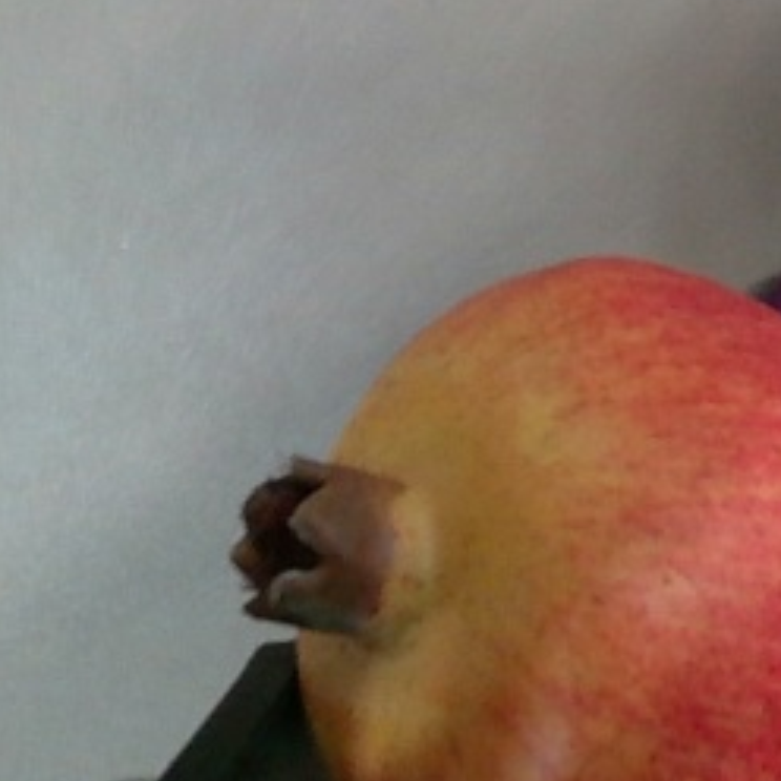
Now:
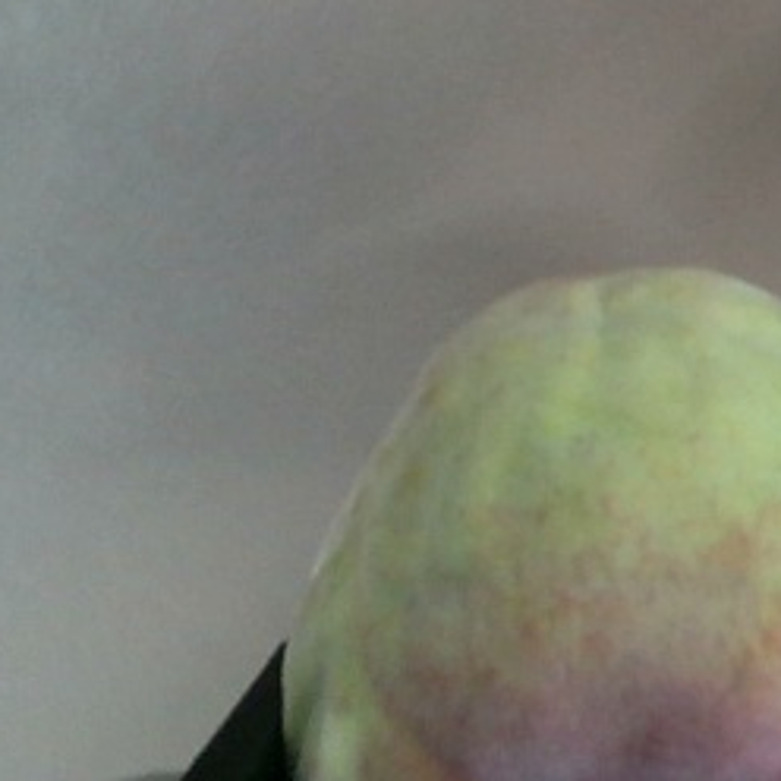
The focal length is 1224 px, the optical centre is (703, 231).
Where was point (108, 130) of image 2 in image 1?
hidden
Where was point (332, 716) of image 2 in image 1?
moved
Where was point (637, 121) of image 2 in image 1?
out of view
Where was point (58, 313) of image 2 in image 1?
hidden
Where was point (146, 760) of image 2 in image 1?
out of view
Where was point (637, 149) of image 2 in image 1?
out of view
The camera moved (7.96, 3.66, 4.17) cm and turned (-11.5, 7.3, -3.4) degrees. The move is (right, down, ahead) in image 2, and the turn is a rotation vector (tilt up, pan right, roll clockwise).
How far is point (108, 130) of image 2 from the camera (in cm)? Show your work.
Same point in image 1: hidden, so can't triangulate
Estimated depth ≈ 21.8 cm
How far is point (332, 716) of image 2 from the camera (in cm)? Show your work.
Same point in image 1: it moved, so can't triangulate
Estimated depth ≈ 11.7 cm
